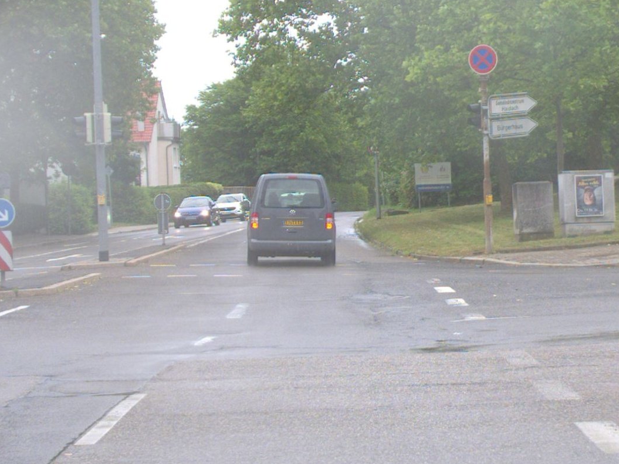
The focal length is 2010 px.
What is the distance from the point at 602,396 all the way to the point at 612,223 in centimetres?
2902

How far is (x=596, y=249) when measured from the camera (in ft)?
135

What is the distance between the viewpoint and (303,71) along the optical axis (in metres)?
65.7

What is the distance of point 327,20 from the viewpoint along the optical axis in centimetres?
6153

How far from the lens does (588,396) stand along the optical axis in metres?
14.7

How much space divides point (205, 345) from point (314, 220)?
18.1 meters

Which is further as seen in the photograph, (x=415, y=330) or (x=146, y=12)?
(x=146, y=12)

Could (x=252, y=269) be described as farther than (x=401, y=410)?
Yes

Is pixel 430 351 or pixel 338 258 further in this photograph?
pixel 338 258

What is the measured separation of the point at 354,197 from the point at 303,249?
1379 millimetres

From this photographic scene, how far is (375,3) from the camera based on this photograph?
191 ft

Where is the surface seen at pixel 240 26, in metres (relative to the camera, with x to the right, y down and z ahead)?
(-2.21, -6.57, 64.85)

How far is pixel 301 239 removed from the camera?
38.7 metres

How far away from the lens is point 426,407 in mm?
14499

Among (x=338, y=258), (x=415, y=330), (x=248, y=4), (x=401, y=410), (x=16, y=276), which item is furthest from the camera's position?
(x=248, y=4)

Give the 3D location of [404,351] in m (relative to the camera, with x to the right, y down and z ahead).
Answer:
(0.93, 1.16, 19.70)

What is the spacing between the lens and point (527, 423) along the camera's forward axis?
13.1m

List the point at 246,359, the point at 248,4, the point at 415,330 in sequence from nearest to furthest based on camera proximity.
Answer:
the point at 246,359 → the point at 415,330 → the point at 248,4

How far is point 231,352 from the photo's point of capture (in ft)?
65.6

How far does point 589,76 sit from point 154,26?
28.0 meters

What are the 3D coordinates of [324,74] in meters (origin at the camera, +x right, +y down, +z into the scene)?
(0.46, -4.80, 61.54)

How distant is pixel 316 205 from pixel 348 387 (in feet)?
74.5

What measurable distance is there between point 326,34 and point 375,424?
53.0 metres
